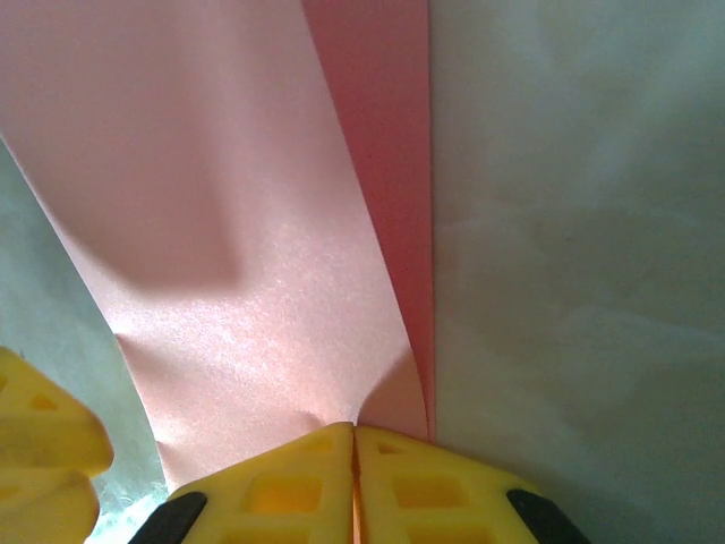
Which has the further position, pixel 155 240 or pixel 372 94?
pixel 155 240

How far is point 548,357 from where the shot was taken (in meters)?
0.064

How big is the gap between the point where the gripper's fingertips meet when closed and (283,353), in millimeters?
26

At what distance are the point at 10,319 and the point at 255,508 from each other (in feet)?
0.680

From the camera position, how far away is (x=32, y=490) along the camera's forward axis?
80 millimetres

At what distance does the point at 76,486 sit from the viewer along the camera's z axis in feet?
0.281

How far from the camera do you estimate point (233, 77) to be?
0.080 meters

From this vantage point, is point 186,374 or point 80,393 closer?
point 186,374

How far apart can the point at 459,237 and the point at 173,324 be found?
0.085 meters

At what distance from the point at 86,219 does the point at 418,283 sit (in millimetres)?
110

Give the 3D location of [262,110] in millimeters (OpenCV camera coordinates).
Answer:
(-18, -29, 78)

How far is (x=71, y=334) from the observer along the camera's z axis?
0.167 metres

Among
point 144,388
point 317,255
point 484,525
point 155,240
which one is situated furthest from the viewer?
point 144,388

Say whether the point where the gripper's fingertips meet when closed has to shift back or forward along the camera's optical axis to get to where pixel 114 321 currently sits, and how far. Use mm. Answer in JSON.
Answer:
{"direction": "forward", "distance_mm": 47}

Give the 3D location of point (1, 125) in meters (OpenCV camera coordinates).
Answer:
(-0.120, -0.050, 0.146)

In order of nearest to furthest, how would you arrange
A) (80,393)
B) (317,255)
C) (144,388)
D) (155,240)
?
(317,255) → (155,240) → (144,388) → (80,393)

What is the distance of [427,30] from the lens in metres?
0.060

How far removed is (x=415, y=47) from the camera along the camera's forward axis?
2.40 inches

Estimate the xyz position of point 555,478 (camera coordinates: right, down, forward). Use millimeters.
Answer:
(30, 31, 69)

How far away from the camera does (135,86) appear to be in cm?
9.9

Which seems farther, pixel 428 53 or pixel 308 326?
pixel 308 326

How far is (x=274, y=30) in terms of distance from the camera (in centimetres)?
7.2

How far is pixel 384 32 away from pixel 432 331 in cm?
4.5

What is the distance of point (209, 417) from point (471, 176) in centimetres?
9.8

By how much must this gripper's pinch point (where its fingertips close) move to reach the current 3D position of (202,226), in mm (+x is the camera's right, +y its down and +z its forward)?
(-36, -47, 5)

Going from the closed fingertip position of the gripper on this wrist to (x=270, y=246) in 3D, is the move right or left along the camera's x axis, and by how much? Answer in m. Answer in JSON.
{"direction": "left", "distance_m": 0.019}
